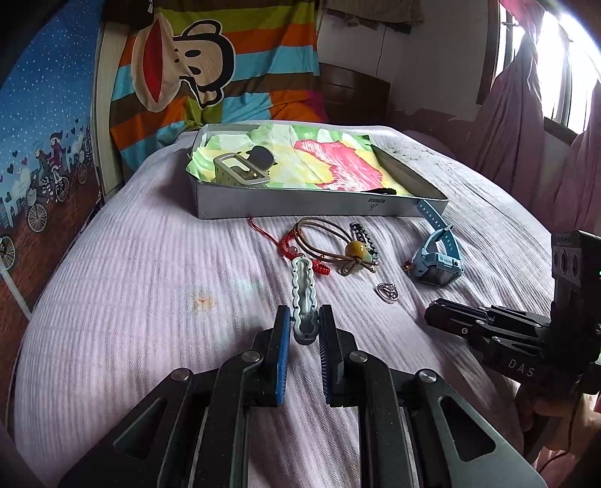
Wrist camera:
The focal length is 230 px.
Q: which is deeper the spot at pixel (439, 132) or the spot at pixel (262, 337)
A: spot at pixel (439, 132)
Q: What is the depth value of the spot at pixel (192, 77) in cm? Round it.
A: 91
Q: How far from the camera would you say the spot at pixel (167, 346) is in cm? Round it.
A: 9
Q: Determine whether the spot at pixel (307, 102) is positioned at a distance of less than 50 centimetres from the camera.
A: no
Q: Compute the depth of the spot at pixel (153, 205) in camera coordinates. I need it in cm. Round it.
A: 17
Q: Camera-to-spot at pixel (474, 123) range in cm? Round it.
A: 85
